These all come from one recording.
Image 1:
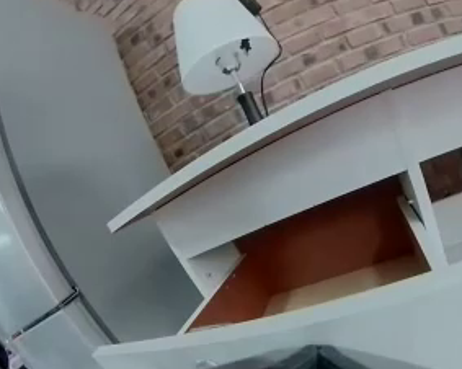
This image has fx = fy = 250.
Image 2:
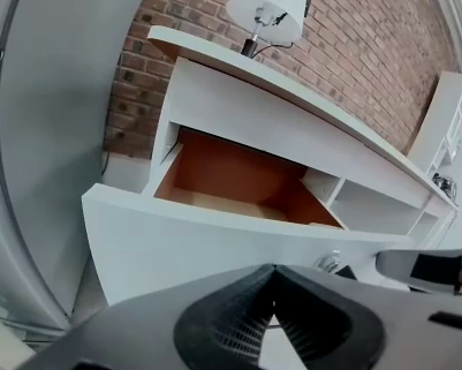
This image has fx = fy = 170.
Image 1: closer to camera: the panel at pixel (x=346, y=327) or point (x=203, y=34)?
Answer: The nearer one is the panel at pixel (x=346, y=327).
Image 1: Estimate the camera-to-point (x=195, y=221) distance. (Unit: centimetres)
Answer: It's roughly 32.3 centimeters from the lens.
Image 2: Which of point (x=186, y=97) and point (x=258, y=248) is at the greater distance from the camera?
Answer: That would be point (x=186, y=97).
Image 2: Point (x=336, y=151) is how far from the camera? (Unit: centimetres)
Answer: 25.7 centimeters or so.
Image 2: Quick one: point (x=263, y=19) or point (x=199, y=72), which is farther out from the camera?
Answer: Point (x=263, y=19) is the farther one.
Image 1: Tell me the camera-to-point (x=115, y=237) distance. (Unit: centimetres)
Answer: Approximately 59.3 centimeters.
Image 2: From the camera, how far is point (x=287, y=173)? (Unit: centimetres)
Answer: Around 38.4 centimeters.
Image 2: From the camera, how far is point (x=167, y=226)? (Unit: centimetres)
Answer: 9.8 centimeters or so.
